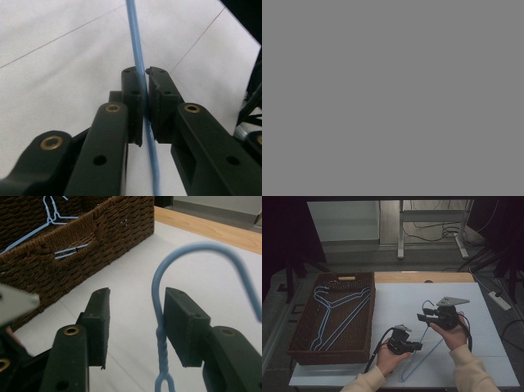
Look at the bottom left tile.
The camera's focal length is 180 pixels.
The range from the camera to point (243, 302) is 0.260 m.
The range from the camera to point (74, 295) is 0.306 m.
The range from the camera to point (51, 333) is 0.260 m.
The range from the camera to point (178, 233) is 0.390 m.
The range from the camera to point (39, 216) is 0.447 m.
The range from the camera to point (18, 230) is 0.426 m.
